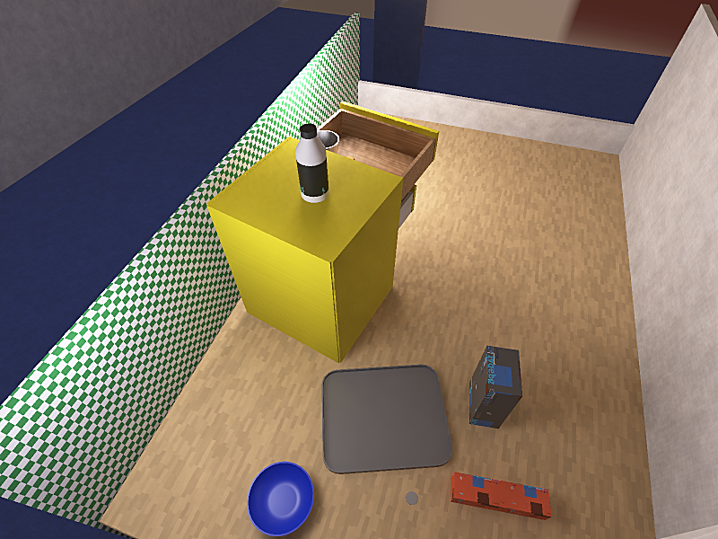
Depth estimate for the tray at pixel (383,419), please. (Unit: cm)
95cm

From the camera's point of view, which is nearer: pixel (267,293) or the bowl at pixel (280,499)?
the bowl at pixel (280,499)

So how far is pixel (476,317) from the tray at pixel (383,419)? (Unit: cm)
38cm

Find the depth of pixel (704,280). (Unit: cm)
86cm

depth from camera for the bottle at pixel (311,165)
(Unit: cm)
77cm

For this image, determine the depth of the box at pixel (494,387). (Unit: cm)
81cm

Of the two, pixel (476,317) and pixel (362,457), which is closest to the camera?
pixel (362,457)

Does the camera see pixel (108,297) from a shorter distance than pixel (440,400)?
yes

